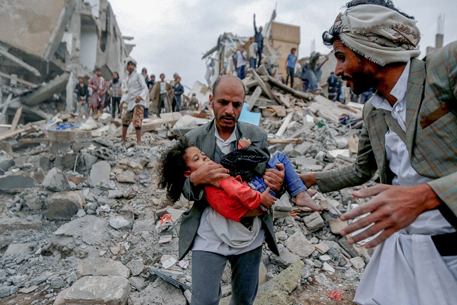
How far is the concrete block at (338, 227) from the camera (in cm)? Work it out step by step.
Edge pixels: (328, 224), (348, 224)
Physical size ~ 29.6 cm
Size in the image = 348 - 328 = 20 px
Focal length ~ 260 px
Distance = focal length * physical size / size in the image = 260 * 29.6 / 20 = 384.8 cm
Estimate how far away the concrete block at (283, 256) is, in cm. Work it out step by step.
Edge pixels: (278, 243), (298, 259)
Physical size ~ 34.4 cm
Size in the image = sqrt((298 - 278)**2 + (259 - 243)**2) = 26 px
Distance = focal length * physical size / size in the image = 260 * 34.4 / 26 = 344.0 cm
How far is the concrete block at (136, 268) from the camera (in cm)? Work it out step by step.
Edge pixels: (128, 268), (142, 259)
Physical size ~ 21.3 cm
Size in the image = sqrt((142 - 128)**2 + (268 - 259)**2) = 17 px
Distance = focal length * physical size / size in the image = 260 * 21.3 / 17 = 325.8 cm
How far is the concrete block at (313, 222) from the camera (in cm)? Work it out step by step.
Edge pixels: (305, 225), (321, 216)
Physical size ~ 28.3 cm
Size in the image = sqrt((321 - 305)**2 + (225 - 216)**2) = 18 px
Distance = focal length * physical size / size in the image = 260 * 28.3 / 18 = 408.8 cm
